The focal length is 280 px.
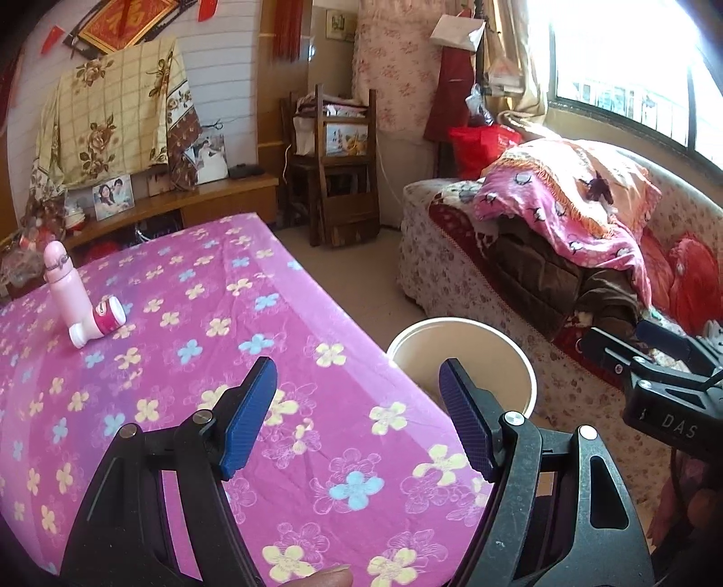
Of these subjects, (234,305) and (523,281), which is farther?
(523,281)

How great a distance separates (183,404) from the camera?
24.7 cm

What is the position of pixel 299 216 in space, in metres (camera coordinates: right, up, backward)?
(-0.386, 0.518, -1.771)

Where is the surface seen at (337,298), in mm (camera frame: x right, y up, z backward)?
(-89, -13, -1188)

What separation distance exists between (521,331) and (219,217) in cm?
143.3

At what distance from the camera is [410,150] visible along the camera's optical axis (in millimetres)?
1513

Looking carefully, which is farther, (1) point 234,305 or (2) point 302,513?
(1) point 234,305

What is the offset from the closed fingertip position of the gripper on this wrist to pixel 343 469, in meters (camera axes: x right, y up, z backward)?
(-0.013, -0.119, -0.081)

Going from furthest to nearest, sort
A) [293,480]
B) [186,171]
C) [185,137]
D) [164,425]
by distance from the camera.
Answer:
[186,171] → [185,137] → [164,425] → [293,480]

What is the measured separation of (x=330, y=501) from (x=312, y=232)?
1.476m

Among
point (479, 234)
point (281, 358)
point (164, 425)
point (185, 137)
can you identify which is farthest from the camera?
point (185, 137)

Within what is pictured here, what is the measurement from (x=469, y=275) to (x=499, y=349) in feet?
1.158

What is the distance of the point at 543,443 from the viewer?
6.2 cm

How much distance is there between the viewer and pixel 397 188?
5.333 ft

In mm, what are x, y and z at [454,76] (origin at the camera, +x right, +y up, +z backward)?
(506, 1142, -1059)

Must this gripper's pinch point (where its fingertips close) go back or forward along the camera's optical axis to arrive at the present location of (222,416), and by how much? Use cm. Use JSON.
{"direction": "back", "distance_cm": 5.6}

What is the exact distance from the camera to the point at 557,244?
0.551m

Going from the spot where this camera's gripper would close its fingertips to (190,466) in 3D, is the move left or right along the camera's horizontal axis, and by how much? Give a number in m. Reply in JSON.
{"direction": "left", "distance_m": 0.043}

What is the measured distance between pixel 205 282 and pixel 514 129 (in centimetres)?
137.4

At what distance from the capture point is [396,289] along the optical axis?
1.246 meters

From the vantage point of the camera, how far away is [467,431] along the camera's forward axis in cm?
8.1

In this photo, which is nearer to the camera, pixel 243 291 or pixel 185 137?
pixel 243 291

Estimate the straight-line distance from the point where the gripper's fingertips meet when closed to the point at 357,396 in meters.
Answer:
0.166

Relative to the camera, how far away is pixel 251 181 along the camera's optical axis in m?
1.348

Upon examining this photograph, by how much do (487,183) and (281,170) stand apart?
4.592 feet

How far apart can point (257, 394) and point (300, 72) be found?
197.0 cm

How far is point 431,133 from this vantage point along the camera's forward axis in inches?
55.02
